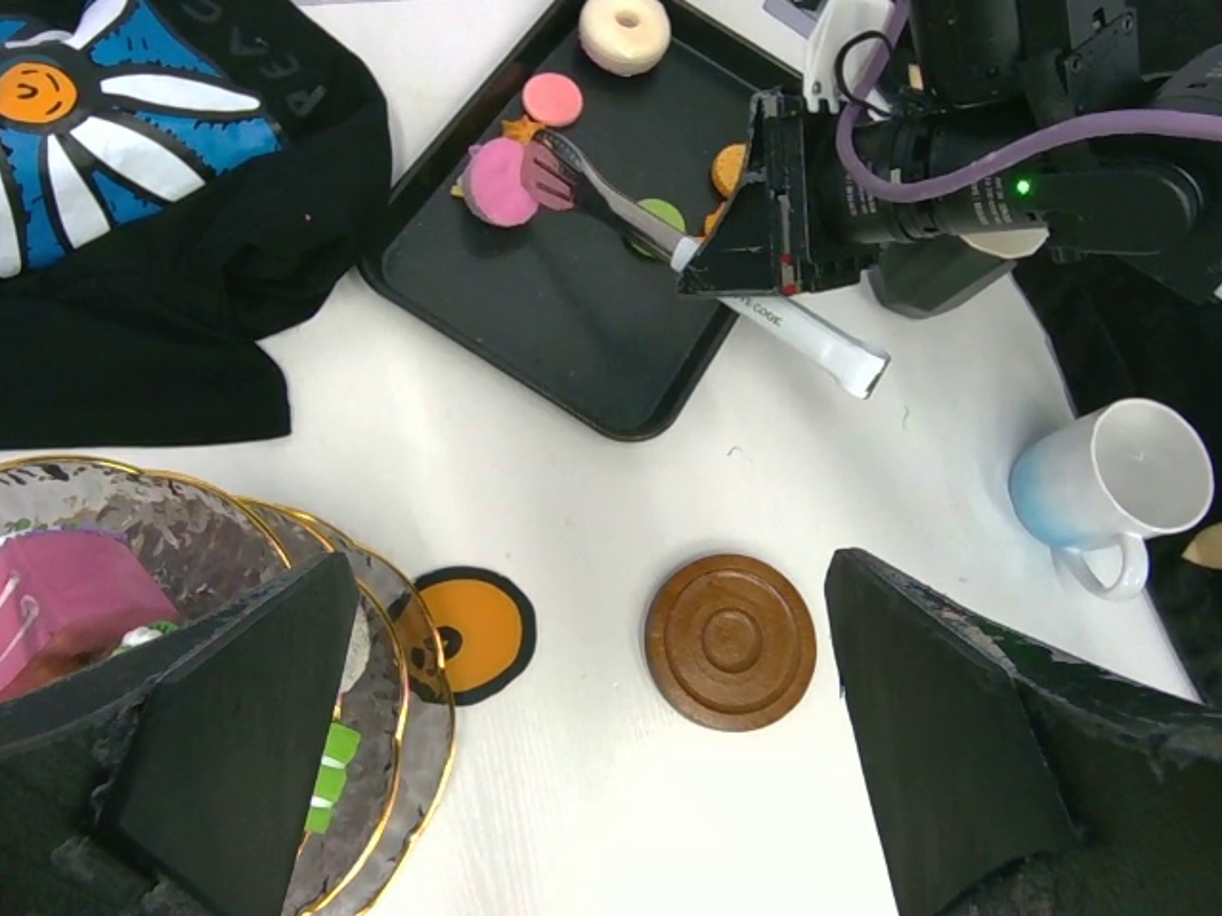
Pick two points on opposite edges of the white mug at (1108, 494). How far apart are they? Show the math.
Physical size: about 11.4 cm
Opposite edges: (1054, 549), (1184, 420)
Size in the image = sqrt((1184 - 1054)^2 + (549 - 420)^2) = 183 px
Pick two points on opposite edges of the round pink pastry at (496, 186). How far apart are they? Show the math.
Physical size: about 5.8 cm
Opposite edges: (486, 143), (507, 227)
Size in the image = sqrt((507 - 486)^2 + (227 - 143)^2) = 87 px
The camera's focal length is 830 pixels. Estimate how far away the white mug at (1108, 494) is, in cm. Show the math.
Distance = focal length * physical size / size in the image = 830 * 11.4 / 183 = 51.7 cm
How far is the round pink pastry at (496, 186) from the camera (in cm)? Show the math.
Distance = focal length * physical size / size in the image = 830 * 5.8 / 87 = 55.3 cm
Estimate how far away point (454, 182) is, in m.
0.58
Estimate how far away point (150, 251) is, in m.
0.48
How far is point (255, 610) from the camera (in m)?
0.11
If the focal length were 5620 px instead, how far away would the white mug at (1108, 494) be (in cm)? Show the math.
Distance = focal length * physical size / size in the image = 5620 * 11.4 / 183 = 350.1 cm
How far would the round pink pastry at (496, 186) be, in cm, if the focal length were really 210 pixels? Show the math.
Distance = focal length * physical size / size in the image = 210 * 5.8 / 87 = 14.0 cm
